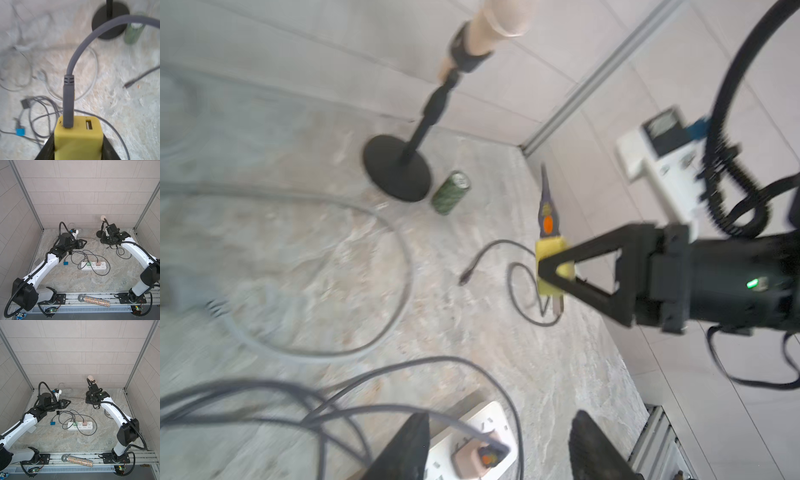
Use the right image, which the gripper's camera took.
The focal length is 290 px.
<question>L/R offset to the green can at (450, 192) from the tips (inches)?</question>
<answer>3.1 inches left, roughly.</answer>
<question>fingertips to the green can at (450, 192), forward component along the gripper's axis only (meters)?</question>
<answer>The green can at (450, 192) is 0.390 meters ahead.</answer>
